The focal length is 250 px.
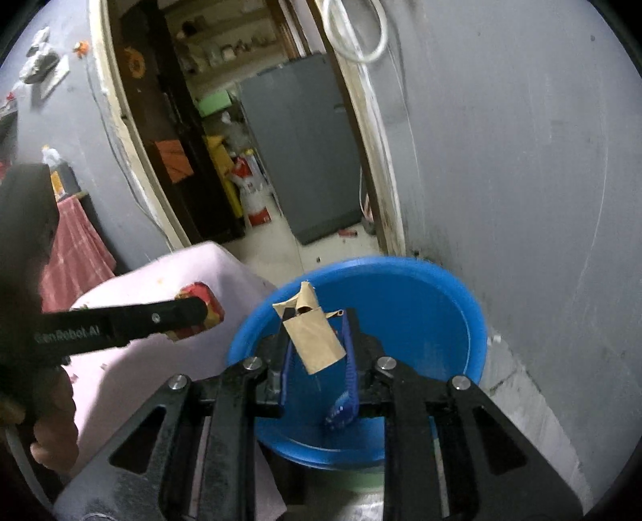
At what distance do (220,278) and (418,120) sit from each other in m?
0.647

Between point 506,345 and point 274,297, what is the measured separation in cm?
63.0

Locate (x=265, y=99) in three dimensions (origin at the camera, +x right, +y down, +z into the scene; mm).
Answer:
(-206, -625, 835)

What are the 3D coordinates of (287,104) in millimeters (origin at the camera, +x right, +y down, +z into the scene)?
(-118, -614, 867)

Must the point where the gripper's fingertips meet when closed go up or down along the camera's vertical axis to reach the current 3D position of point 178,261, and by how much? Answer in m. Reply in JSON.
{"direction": "up", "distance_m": 0.028}

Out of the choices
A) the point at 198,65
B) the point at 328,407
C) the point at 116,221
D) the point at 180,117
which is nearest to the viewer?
the point at 328,407

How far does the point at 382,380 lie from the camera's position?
73 mm

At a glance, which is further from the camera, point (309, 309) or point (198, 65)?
point (198, 65)

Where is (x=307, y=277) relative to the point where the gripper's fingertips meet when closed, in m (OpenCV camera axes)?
(-0.014, -0.006, 0.213)

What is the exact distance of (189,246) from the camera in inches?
30.04

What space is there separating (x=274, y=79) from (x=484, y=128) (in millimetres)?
811

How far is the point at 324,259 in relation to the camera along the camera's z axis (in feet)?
3.605

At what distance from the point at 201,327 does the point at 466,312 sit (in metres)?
0.228

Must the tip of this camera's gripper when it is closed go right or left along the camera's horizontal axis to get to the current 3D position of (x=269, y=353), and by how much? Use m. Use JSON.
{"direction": "left", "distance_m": 0.019}

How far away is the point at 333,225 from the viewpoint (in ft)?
3.927

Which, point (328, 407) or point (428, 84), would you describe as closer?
point (328, 407)

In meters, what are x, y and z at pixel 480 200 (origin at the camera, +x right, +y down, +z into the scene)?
(0.382, -0.127, 0.476)

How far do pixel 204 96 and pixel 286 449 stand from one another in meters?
2.043

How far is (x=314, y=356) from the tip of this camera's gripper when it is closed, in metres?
0.033

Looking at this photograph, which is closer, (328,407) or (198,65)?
(328,407)

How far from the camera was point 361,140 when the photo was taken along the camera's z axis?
720 mm

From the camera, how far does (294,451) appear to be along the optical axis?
138 millimetres

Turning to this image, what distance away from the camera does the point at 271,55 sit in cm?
138.6

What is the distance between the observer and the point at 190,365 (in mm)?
191

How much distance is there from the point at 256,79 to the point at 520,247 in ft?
3.389

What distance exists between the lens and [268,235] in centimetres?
147.8

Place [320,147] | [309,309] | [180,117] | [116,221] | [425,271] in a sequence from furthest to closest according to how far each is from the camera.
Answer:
[180,117] > [320,147] > [116,221] > [425,271] > [309,309]
